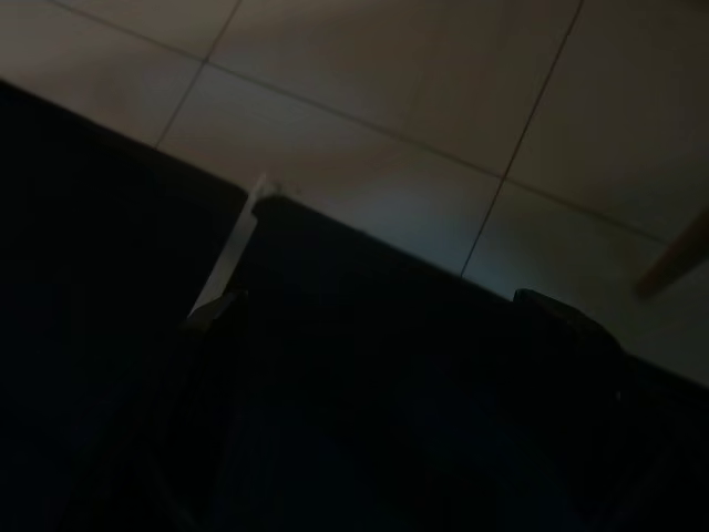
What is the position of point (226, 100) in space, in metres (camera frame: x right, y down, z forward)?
(-0.245, -0.319, 0.845)

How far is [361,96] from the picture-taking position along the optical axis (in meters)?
0.827

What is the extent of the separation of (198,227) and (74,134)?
327mm

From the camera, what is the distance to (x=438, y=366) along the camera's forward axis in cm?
68.7

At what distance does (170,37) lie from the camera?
88.6 centimetres

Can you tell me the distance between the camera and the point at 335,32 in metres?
0.863

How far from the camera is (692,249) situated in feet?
1.723

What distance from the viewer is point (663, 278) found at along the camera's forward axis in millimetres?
623

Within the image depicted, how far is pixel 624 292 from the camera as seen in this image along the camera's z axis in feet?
2.350

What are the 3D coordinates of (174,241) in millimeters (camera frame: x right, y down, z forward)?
(-308, -44, 756)

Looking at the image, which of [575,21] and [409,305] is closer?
[409,305]

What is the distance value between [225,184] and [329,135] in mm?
207

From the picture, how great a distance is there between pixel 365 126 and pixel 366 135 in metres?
0.018

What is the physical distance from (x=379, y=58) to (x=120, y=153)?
51.7cm

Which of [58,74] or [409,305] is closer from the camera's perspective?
[409,305]

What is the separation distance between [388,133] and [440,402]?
1.553 feet

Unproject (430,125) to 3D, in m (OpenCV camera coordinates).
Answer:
(0.138, -0.256, 0.804)

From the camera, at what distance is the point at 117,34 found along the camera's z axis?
896 mm

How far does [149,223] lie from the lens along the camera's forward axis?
0.769m

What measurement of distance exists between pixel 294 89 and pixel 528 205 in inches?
18.99

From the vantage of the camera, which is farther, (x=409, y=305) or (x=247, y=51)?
(x=247, y=51)
